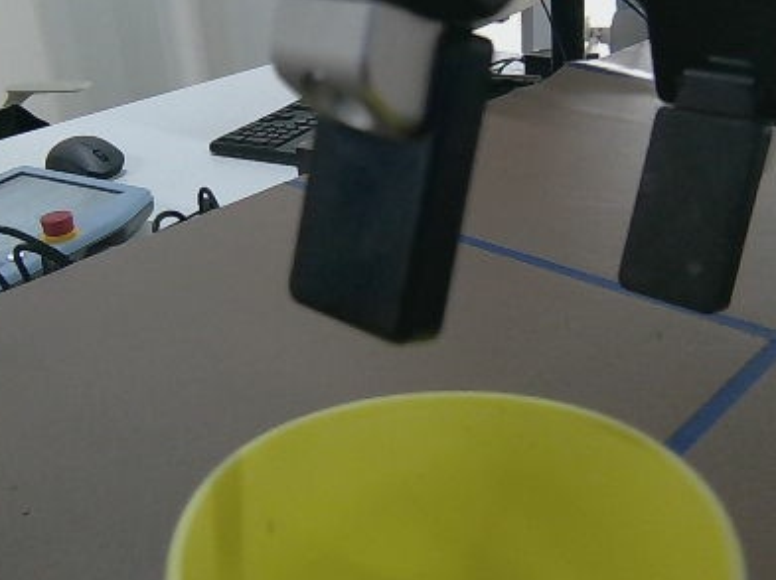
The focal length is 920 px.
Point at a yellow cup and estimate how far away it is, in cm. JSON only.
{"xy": [445, 547], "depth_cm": 15.7}
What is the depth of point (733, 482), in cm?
38.2
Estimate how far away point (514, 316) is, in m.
0.52
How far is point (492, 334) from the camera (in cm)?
50.1
